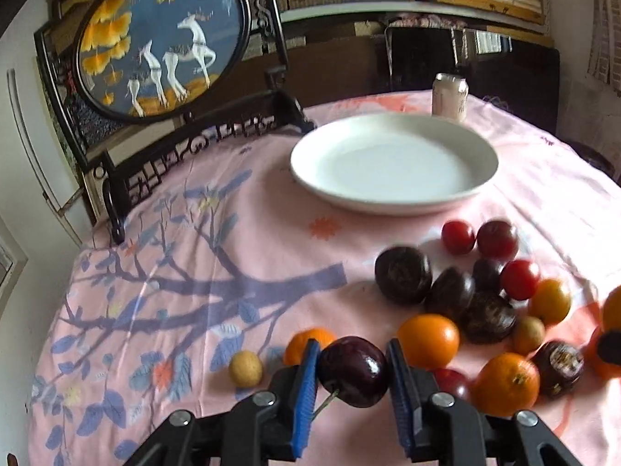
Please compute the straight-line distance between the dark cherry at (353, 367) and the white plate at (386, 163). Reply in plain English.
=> The real-world distance between the dark cherry at (353, 367) and the white plate at (386, 163) is approximately 304 millimetres.
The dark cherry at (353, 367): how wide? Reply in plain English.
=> A gripper closing on the dark cherry at (353, 367) needs an opening of about 30 millimetres.
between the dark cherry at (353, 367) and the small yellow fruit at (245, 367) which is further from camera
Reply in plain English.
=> Ranking the dark cherry at (353, 367) and the small yellow fruit at (245, 367) by depth, the farther comes out as the small yellow fruit.
